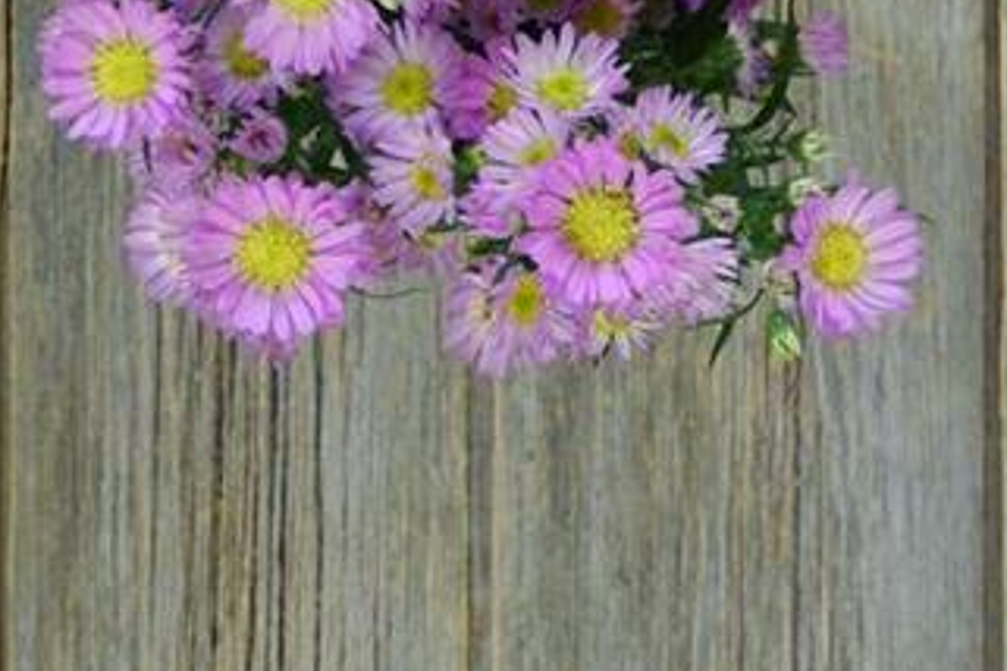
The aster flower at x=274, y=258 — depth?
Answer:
around 55.0 cm
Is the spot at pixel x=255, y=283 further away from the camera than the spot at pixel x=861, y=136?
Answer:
no
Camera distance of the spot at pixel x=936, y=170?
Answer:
around 73.9 cm
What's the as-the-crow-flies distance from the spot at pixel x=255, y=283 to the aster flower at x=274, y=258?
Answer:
around 0.6 cm
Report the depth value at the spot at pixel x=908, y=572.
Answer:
around 74.6 cm
